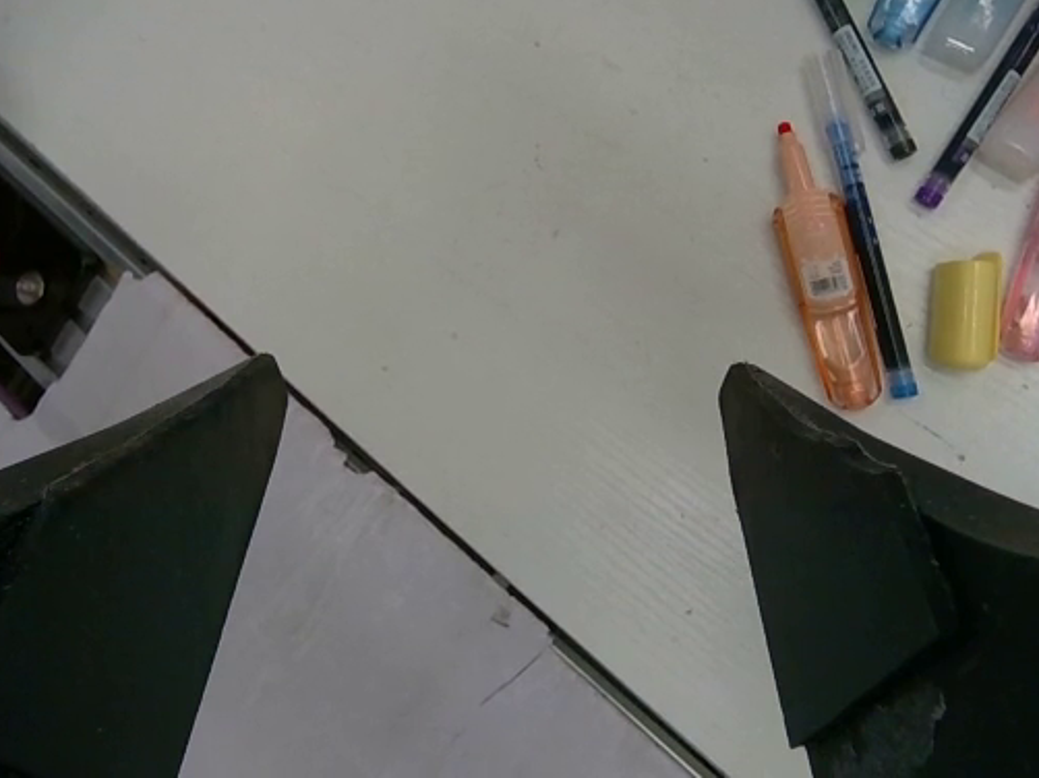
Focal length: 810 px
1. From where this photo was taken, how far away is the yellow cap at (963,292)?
About 0.291 m.
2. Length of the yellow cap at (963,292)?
About 0.039 m.
